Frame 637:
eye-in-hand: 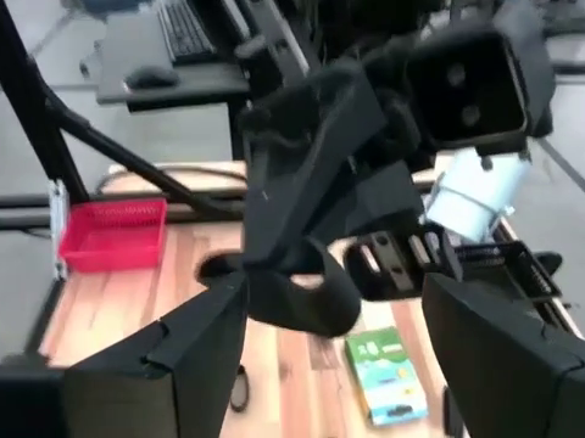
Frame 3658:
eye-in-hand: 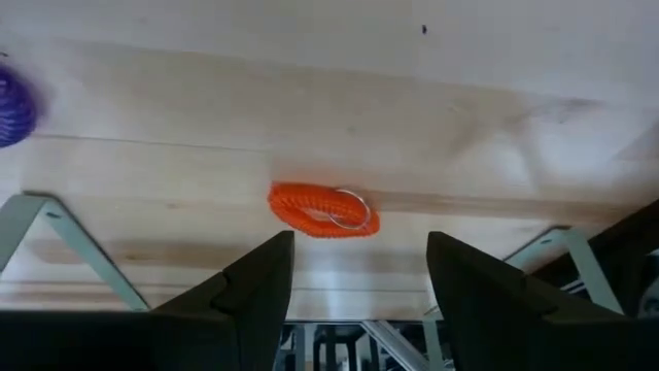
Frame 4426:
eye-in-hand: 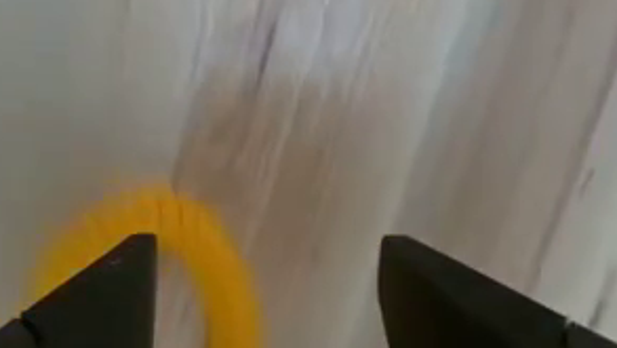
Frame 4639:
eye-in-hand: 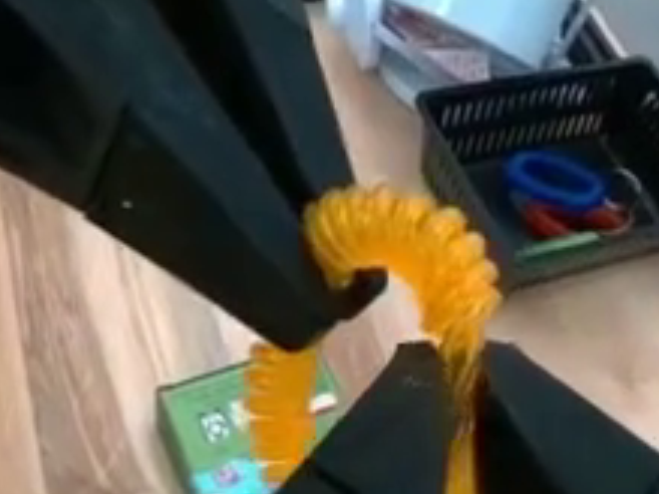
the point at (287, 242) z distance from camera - 122 mm
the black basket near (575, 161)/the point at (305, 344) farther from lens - The black basket near (575, 161)
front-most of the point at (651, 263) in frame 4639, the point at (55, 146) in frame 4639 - The point at (55, 146) in frame 4639
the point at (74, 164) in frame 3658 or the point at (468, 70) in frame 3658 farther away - The point at (74, 164) in frame 3658
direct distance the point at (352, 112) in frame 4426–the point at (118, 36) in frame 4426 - 45 mm
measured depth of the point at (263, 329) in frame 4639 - 129 mm
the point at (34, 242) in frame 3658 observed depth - 202 mm
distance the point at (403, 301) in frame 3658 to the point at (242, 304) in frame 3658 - 291 mm
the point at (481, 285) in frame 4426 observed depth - 89 mm
